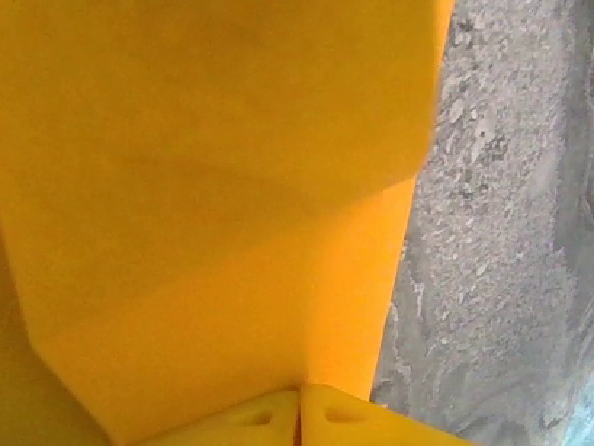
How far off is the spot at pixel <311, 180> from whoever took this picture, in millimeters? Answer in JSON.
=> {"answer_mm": 75}
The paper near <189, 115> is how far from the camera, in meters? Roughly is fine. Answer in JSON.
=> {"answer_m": 0.06}
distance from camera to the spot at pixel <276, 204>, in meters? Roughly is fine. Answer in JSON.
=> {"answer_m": 0.07}
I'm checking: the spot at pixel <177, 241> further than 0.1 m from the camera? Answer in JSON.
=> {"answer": false}
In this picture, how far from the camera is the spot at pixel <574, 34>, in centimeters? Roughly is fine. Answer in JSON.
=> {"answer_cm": 11}
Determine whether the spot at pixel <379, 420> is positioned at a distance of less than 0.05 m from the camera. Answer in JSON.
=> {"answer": false}
